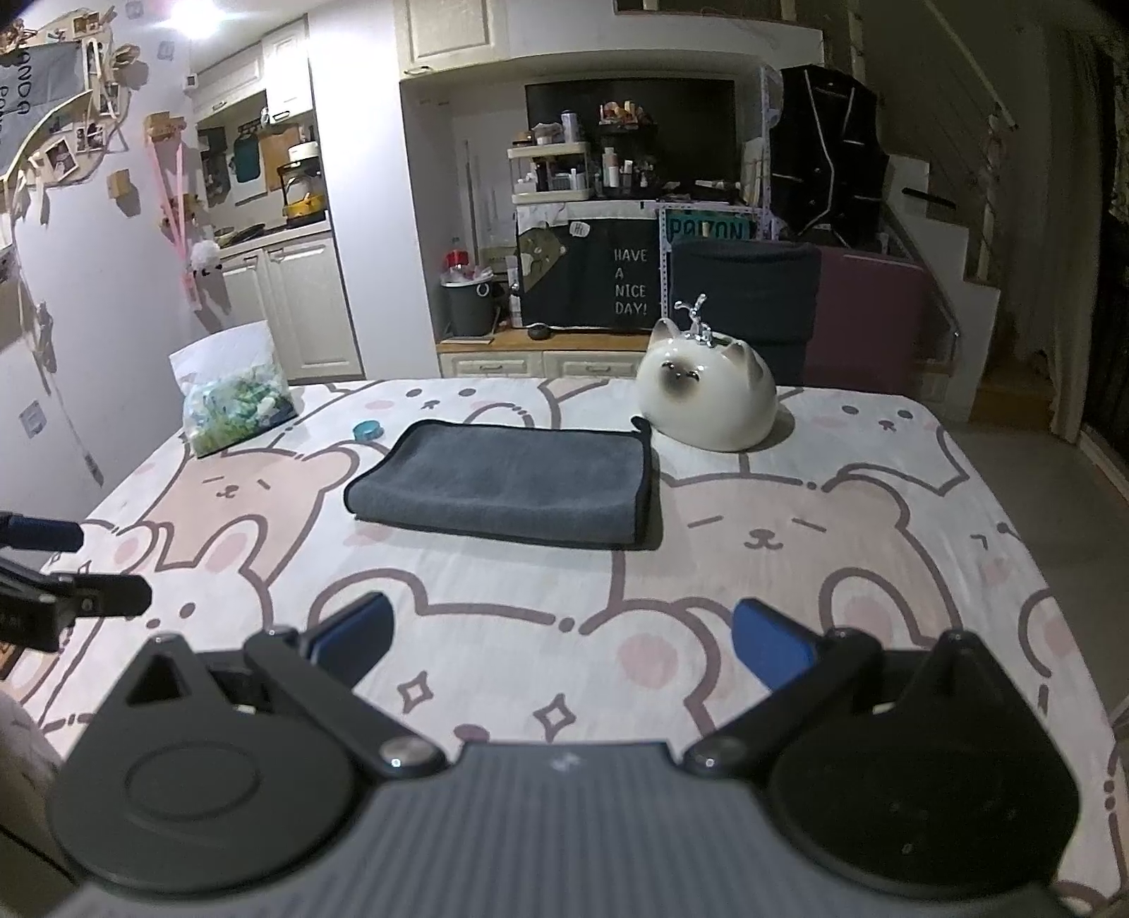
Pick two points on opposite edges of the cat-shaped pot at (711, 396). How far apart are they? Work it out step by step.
Physical size ≈ 16.4 cm
Edge pixels: (638, 369), (776, 411)
Apparent size = √((776 - 638)² + (411 - 369)²) = 144 px
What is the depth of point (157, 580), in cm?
43.4
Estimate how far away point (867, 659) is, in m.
0.074
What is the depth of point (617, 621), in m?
0.384
